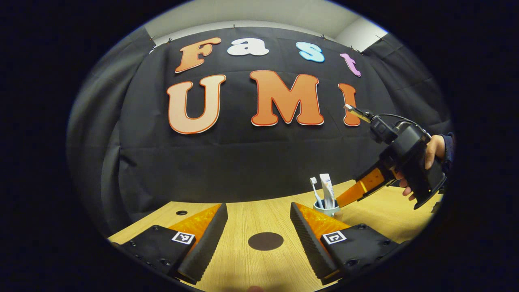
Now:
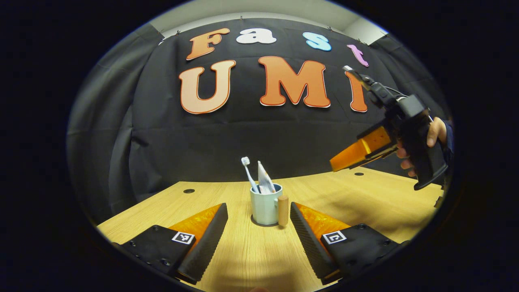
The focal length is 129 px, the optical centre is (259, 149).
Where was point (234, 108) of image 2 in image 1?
[224, 128]
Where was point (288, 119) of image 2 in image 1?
[280, 139]
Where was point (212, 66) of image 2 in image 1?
[201, 81]
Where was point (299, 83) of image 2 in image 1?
[292, 100]
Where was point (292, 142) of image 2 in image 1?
[286, 162]
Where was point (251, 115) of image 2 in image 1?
[243, 135]
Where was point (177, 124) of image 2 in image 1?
[166, 144]
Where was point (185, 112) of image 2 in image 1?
[173, 132]
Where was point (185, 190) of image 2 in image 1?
[178, 212]
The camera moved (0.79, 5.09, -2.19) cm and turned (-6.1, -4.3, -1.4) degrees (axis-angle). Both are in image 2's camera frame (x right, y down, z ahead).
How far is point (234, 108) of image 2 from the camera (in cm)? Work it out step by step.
Same point in image 1: (224, 128)
Lens distortion: too large to triangulate
Depth by eye: about 58.0 cm
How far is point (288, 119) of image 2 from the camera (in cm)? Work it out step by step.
Same point in image 1: (280, 139)
Lens distortion: small
Corrected for the turn = (280, 139) rotated by (6.1, 4.3, 1.4) degrees = (291, 125)
Disparity in y = 125 - 119 = 6 px, too small to triangulate
Depth by eye: about 61.4 cm
